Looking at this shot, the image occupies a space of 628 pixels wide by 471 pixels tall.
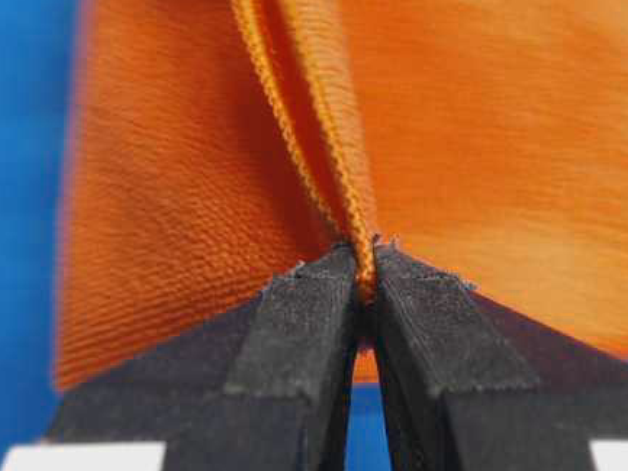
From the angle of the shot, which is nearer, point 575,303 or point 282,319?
point 282,319

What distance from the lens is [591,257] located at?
227mm

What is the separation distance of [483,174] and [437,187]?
1.2 centimetres

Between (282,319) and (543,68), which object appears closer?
(282,319)

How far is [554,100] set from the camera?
242 millimetres

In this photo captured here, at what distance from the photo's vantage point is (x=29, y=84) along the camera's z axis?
0.277 m

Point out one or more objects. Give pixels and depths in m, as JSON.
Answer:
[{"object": "orange towel", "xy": [517, 113], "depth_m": 0.241}]

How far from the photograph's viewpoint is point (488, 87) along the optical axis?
0.244 meters

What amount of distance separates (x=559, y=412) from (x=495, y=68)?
18.0cm

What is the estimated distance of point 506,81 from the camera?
24.4cm

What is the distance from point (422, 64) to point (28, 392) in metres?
0.136

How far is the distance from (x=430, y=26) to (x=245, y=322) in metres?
0.167

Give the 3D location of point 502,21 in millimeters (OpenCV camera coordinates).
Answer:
(51, -58, 250)

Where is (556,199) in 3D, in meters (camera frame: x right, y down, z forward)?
(0.061, -0.009, 0.233)

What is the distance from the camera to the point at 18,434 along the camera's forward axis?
240 mm

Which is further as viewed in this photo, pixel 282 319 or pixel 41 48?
pixel 41 48

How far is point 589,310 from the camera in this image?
0.222 meters

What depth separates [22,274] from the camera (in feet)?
0.842
